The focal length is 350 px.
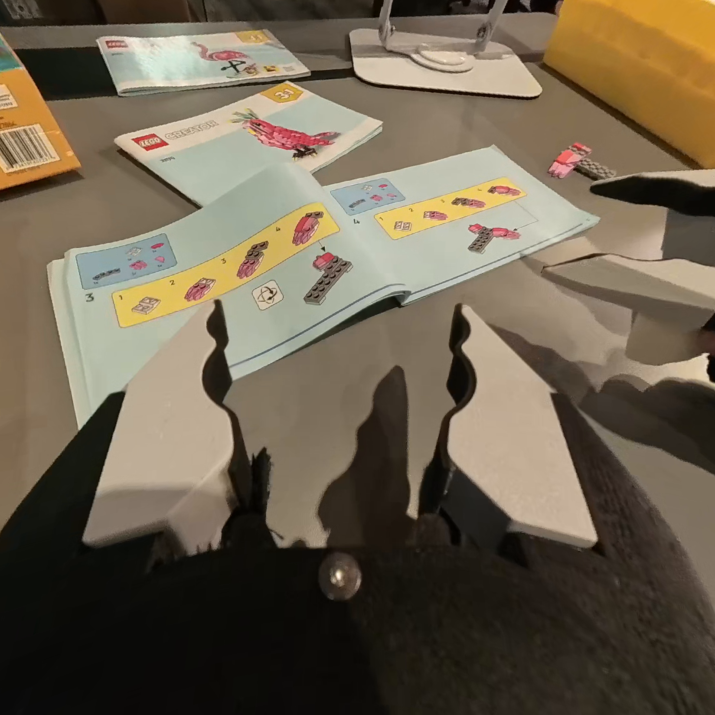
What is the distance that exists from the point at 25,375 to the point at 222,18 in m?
3.072

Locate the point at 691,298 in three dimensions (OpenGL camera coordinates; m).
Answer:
(0.131, 0.024, -0.143)

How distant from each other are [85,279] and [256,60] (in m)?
0.331

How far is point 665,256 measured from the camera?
210 millimetres

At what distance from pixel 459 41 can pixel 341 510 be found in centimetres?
60.6

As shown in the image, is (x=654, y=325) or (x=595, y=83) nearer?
(x=654, y=325)

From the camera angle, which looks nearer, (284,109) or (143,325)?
(143,325)

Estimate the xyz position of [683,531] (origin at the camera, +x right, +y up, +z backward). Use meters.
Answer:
(0.154, -0.081, -0.178)

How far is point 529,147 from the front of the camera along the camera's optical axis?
1.129 ft

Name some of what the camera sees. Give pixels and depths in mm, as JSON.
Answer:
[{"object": "yellow bin", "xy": [657, 75], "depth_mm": 362}, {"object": "open booklet", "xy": [288, 251], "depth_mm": 211}]

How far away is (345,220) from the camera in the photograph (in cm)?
22.1

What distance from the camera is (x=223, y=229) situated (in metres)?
0.223

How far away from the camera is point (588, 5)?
1.283 ft

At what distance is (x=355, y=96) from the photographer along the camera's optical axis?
35.8cm

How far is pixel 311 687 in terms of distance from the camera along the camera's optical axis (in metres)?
0.043

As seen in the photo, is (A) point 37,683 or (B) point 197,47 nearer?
(A) point 37,683

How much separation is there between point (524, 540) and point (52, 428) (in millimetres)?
198

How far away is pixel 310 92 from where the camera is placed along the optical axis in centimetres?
34.4
